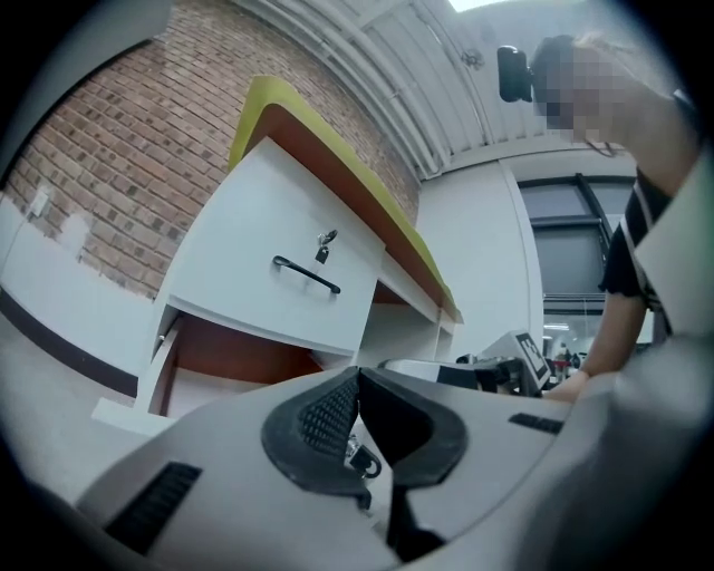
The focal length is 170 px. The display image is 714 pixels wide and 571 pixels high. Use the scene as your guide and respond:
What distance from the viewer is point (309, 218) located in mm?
247

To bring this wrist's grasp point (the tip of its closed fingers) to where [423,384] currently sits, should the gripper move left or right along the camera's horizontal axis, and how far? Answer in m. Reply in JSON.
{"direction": "right", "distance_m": 0.027}

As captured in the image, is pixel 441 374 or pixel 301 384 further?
pixel 441 374

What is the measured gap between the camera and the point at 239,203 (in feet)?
0.57

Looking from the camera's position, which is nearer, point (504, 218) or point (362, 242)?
point (362, 242)

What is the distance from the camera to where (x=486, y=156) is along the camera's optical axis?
138.4 cm

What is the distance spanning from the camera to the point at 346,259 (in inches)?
11.65

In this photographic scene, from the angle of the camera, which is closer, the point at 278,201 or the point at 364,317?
the point at 278,201

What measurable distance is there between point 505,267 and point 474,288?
317mm

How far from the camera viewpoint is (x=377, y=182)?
242 mm

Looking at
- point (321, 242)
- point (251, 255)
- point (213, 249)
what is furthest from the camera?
point (321, 242)

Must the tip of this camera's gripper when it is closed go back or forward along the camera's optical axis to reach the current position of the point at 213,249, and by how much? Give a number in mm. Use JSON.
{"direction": "forward", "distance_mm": 44}

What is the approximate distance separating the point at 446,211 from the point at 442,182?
0.58m

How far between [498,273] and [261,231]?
5.112ft

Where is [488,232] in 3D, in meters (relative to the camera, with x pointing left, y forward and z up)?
(-1.214, 1.284, 0.481)

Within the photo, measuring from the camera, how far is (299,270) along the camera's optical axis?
212 millimetres

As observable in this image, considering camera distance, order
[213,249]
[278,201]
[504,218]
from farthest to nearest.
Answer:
[504,218], [278,201], [213,249]

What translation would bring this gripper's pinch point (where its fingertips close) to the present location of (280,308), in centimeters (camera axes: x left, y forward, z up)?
(10.6, 9.9, 2.3)

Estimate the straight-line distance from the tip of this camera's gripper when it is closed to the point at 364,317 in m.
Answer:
0.21

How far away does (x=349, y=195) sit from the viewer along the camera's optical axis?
0.934ft

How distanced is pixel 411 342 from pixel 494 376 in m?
0.69

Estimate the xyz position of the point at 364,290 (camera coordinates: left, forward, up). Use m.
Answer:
(-0.017, 0.325, -0.011)

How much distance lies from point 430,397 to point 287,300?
19.9 centimetres

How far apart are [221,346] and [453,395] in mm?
360

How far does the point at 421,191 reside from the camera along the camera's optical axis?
2.04m

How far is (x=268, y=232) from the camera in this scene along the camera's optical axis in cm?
20.0

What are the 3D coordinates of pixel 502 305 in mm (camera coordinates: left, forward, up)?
(-1085, 1016, -150)
